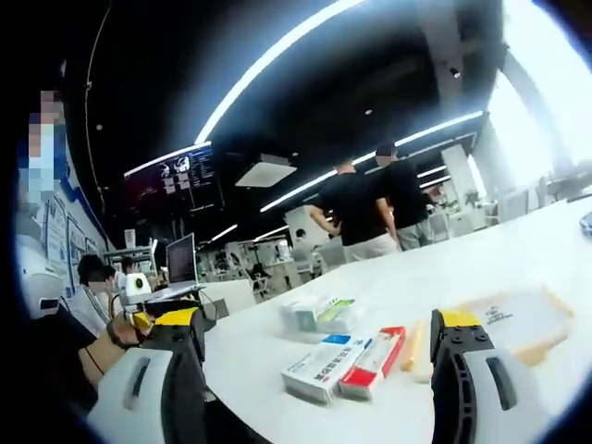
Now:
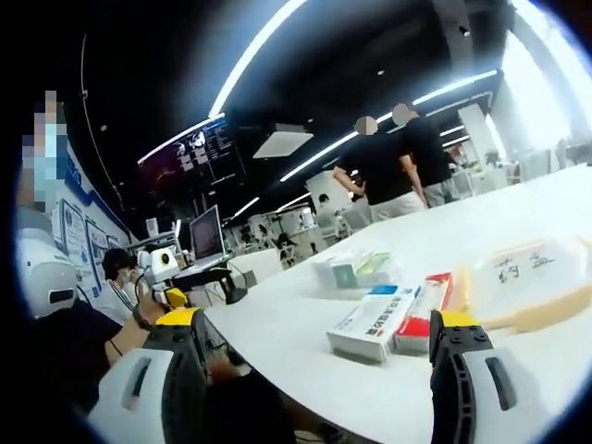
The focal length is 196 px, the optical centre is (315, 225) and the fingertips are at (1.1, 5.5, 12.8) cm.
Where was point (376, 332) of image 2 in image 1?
[322, 378]
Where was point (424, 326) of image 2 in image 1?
[366, 376]
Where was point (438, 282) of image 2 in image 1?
[390, 335]
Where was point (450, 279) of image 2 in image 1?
[401, 333]
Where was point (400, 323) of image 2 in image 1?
[345, 372]
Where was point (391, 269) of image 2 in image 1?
[350, 318]
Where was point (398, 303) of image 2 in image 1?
[347, 353]
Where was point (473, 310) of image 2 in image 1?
[417, 364]
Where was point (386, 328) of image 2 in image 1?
[332, 375]
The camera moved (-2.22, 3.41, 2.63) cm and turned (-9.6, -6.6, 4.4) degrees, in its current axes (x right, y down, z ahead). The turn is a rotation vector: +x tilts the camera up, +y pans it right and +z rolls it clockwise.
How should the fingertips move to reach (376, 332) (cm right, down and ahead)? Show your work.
Same point in image 1: (322, 378)
Lens distortion: too large to triangulate
Estimated depth ≈ 18.5 cm
Right of the camera ≈ 6.7 cm
Down from the camera ≈ 11.8 cm
From the fingertips = (right, down, depth) − fingertips = (6.7, 11.8, 18.5) − (1.1, 5.5, 12.8) = (5.6, 6.3, 5.7) cm
Is that point where the fingertips would close? no
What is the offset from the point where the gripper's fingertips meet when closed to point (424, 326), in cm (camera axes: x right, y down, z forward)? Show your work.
Same point in image 1: (366, 376)
Lens distortion: too large to triangulate
Estimated depth ≈ 16.5 cm
Right of the camera ≈ 11.5 cm
Down from the camera ≈ 10.7 cm
From the fingertips = (right, down, depth) − fingertips = (11.5, 10.7, 16.5) − (1.1, 5.5, 12.8) = (10.4, 5.2, 3.7) cm
Is that point where the fingertips would close? no
